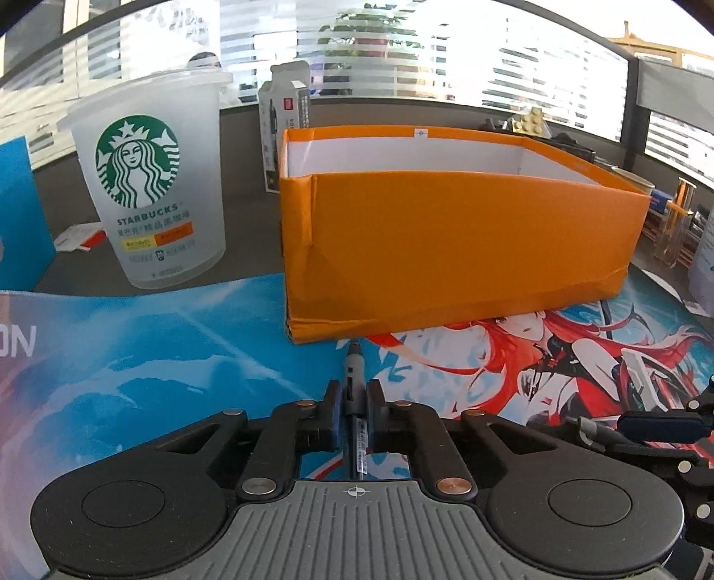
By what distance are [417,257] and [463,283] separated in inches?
1.50

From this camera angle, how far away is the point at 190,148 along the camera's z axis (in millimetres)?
211

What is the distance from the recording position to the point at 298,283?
17.6 cm

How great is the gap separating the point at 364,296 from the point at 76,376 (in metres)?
0.21

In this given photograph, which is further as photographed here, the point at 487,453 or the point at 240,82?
the point at 240,82

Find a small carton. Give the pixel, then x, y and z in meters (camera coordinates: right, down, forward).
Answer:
(285, 112), at (-0.088, -0.240, 0.352)

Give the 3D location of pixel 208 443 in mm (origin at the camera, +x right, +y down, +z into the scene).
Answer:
(-38, 35, 75)

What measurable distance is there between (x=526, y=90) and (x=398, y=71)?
0.23m

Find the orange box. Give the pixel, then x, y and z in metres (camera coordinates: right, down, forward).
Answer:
(446,250), at (0.049, -0.032, 0.177)

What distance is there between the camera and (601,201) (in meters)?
0.17

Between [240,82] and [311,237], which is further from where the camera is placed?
[240,82]

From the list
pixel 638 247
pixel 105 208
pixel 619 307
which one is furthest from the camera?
pixel 638 247

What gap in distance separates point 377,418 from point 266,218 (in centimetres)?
33.0

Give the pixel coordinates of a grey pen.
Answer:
(353, 370)

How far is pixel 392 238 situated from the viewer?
167 mm

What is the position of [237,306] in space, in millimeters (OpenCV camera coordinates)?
(-89, -1, 234)

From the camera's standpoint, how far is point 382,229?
0.16 meters

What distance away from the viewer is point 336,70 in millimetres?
382

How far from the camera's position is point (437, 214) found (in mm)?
164

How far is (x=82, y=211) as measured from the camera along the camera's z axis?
1.330ft
